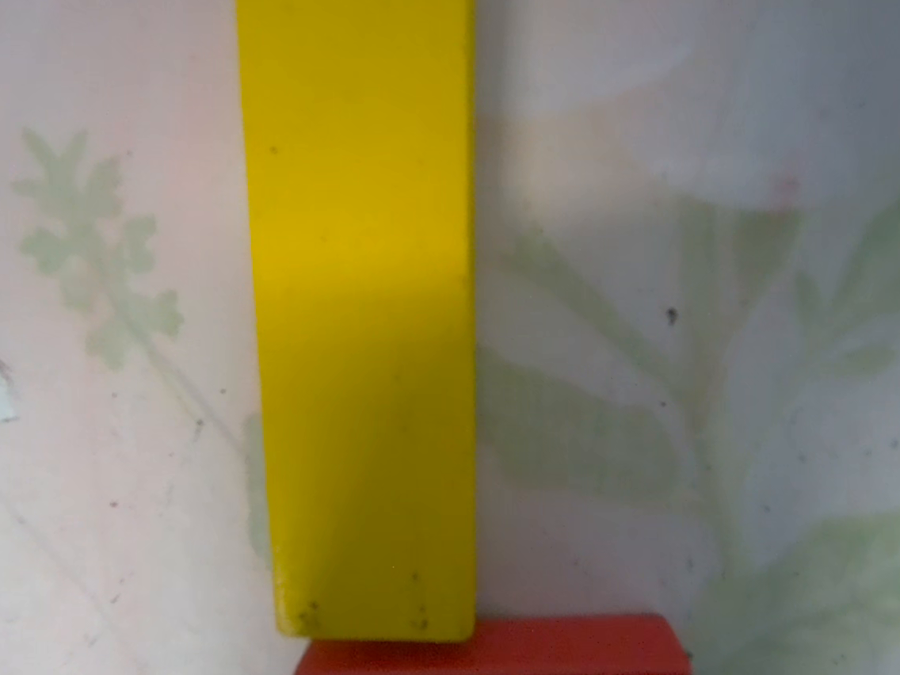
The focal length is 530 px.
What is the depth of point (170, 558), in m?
0.095
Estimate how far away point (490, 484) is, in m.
0.090
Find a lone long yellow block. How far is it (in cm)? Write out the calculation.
Position in the image: (364, 277)
Edges: (252, 280), (473, 272)
Size in the image = sqrt((473 - 252)^2 + (280 - 272)^2) = 221 px
Real size ≈ 3.0 cm
Distance from the camera = focal length * real size / size in the image = 530 * 3.0 / 221 = 7.2 cm
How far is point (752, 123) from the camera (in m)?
0.080
